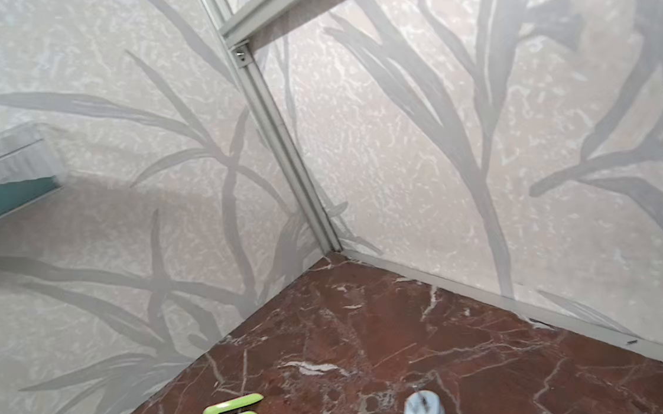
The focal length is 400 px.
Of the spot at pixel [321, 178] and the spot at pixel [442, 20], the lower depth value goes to the spot at pixel [442, 20].
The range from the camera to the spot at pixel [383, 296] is 22.3 in.
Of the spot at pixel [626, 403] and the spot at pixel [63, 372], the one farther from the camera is the spot at pixel [63, 372].
